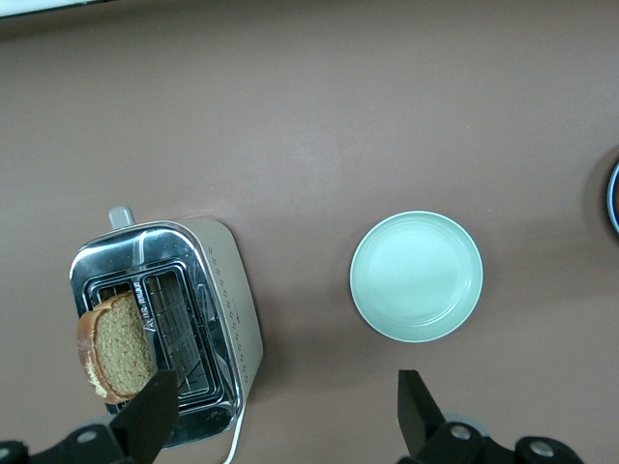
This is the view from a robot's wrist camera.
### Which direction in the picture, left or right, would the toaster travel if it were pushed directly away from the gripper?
left

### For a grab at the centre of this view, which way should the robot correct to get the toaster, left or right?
left

